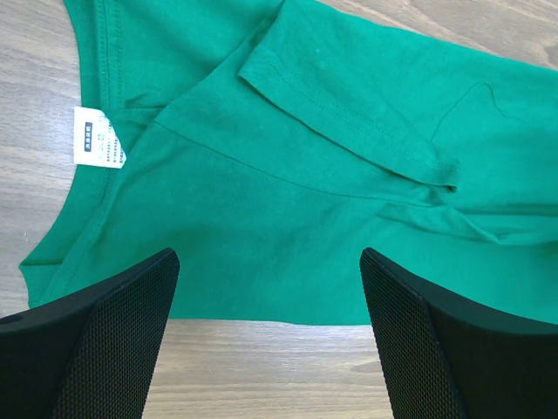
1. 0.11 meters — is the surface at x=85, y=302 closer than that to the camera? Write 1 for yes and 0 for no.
1
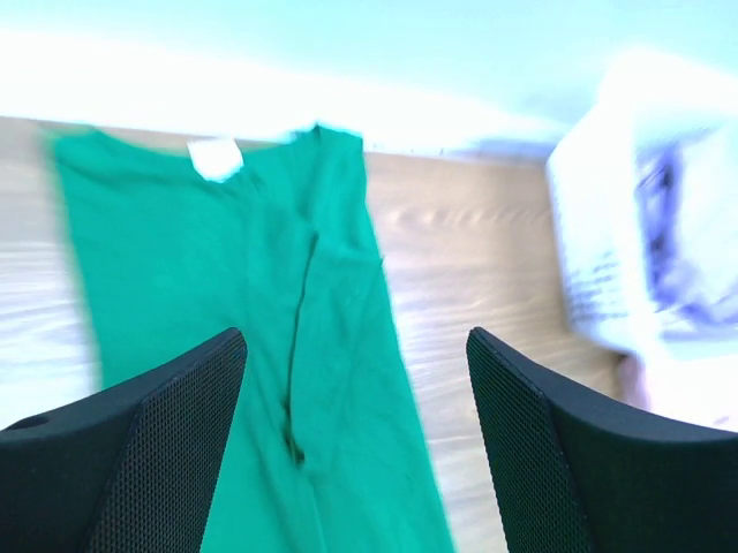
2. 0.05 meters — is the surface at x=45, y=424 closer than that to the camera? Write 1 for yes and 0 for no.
0
